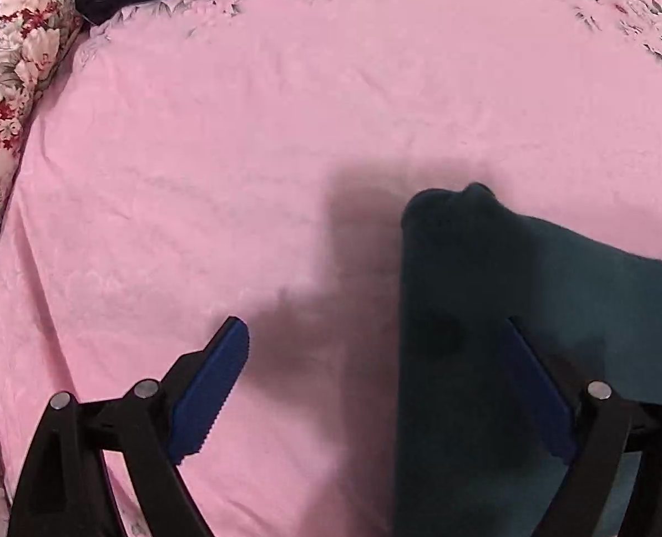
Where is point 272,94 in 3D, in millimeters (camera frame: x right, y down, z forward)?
(-41, -112, 201)

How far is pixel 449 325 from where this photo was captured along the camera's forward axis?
0.132 meters

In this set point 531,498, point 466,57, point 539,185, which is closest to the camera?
point 531,498

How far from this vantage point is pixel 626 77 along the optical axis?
0.582 ft

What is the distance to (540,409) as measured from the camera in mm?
76

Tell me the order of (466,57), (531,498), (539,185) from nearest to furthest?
(531,498) → (539,185) → (466,57)

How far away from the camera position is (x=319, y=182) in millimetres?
182

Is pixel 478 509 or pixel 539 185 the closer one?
pixel 478 509

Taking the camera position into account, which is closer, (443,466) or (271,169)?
(443,466)

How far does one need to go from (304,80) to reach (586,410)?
0.751 feet

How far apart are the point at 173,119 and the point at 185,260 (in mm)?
107

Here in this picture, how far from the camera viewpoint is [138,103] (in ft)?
0.712

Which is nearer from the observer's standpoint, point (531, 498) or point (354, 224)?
point (531, 498)

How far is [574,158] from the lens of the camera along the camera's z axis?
6.55 inches

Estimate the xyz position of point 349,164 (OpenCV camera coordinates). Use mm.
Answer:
(10, -57, 182)

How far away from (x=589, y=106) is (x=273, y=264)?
24.3cm

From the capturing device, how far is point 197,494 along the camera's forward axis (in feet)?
0.455

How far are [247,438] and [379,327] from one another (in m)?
0.084

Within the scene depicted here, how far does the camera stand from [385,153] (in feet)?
0.595

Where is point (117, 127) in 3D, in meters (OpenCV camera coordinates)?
(-0.172, -0.103, 0.214)

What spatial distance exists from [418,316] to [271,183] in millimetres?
107

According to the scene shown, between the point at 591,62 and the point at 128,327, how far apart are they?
1.285 feet

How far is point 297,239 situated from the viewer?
0.570ft
